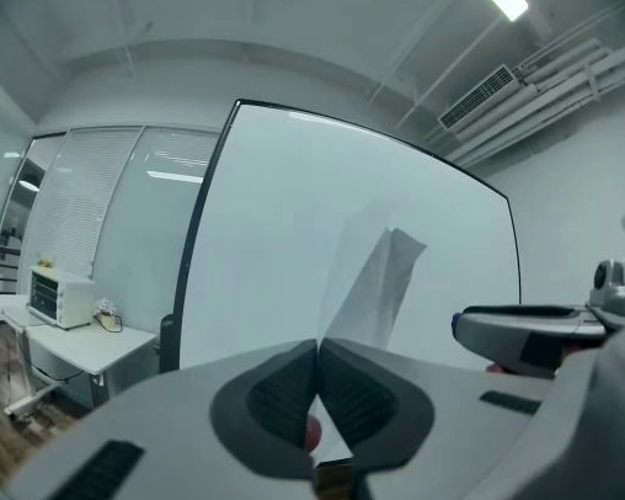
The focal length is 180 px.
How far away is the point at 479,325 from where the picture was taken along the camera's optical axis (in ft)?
0.31

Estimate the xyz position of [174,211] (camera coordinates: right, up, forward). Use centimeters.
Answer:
(-102.4, 28.7, 118.0)

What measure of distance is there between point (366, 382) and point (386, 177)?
0.50m

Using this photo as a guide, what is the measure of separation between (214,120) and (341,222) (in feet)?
5.78

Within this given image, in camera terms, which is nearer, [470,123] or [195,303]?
[195,303]

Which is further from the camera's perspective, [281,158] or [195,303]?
[281,158]

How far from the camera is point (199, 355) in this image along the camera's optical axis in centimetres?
29.5

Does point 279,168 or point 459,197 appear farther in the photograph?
point 459,197

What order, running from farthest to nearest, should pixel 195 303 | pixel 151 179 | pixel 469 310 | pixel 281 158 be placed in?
pixel 151 179
pixel 281 158
pixel 195 303
pixel 469 310

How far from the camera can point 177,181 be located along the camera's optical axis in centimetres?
122.1

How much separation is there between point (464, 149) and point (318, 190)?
2403mm

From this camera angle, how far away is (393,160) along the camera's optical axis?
48.5 cm

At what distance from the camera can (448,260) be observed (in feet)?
1.50

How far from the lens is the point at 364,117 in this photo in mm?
1847

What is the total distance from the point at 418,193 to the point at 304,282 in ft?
1.35

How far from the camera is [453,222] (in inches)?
19.41

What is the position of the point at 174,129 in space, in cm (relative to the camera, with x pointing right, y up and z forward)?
(-123.5, 106.9, 126.2)

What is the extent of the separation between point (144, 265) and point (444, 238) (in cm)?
169.8

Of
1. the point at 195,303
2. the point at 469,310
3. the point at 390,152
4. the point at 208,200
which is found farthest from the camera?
the point at 390,152

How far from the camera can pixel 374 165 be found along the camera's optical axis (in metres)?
0.47

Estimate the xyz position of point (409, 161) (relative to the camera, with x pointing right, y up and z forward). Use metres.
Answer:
(0.295, 0.271, 0.500)

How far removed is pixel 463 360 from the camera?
0.41m

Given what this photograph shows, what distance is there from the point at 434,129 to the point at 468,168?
2.179 ft
